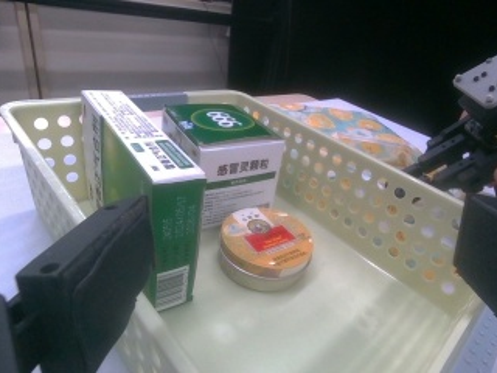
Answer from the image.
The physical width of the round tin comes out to 6.5 centimetres.
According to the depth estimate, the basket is 24.1 centimetres from the camera.
